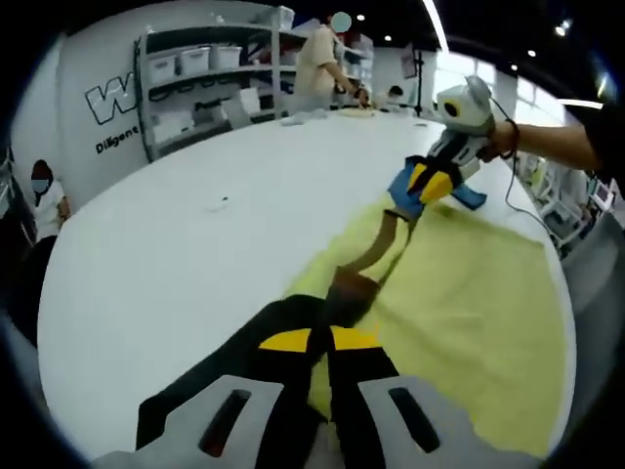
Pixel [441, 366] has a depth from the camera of 10.9 centimetres.
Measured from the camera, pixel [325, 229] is 24.4 centimetres away.
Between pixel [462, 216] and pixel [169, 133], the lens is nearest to pixel [462, 216].
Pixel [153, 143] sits 119.0 centimetres from the camera.
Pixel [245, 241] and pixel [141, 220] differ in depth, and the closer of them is pixel [245, 241].
